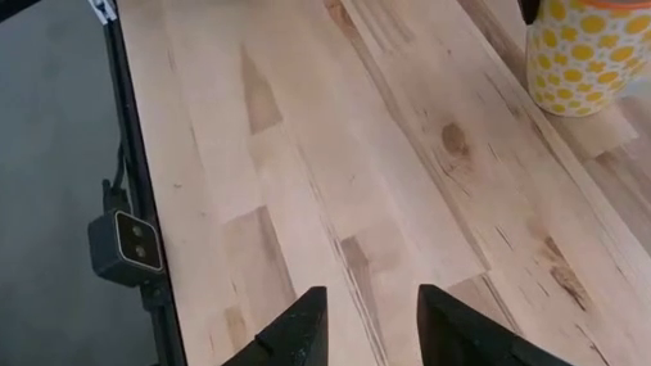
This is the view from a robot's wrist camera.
lateral/vertical alignment correction for the dotted mug at column 595, row 39
A rough figure will do.
Answer:
5 inches to the right and 3 inches up
Moving forward 4.6 inches along where it's aimed, does the hand stay short of the dotted mug at column 595, row 39?
Answer:
Yes
